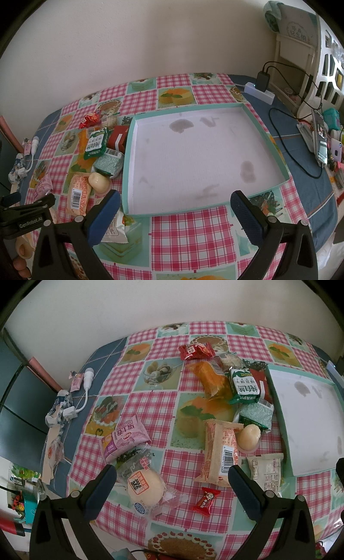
Which sits closer to the camera, point (x=181, y=319) or the beige barcoded packet at pixel (x=219, y=450), in this frame? beige barcoded packet at pixel (x=219, y=450)
So how far away from us is the cream packet at pixel (x=265, y=471) in this picture, in centimetres? Digits only. 14.6
Which is at less depth: the pink packet at pixel (x=124, y=438) or the counter at pixel (x=185, y=514)? counter
I'd like the distance from the camera to the pale jelly cup at pixel (x=249, y=437). (in centimetres) Digits only. 16.2
